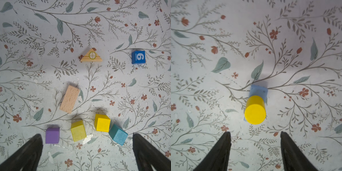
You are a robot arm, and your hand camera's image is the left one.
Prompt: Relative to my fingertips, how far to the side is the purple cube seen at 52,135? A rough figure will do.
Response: It comes to 84 millimeters to the left.

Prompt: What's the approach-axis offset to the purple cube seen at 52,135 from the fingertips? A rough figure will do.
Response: 92 millimeters forward.

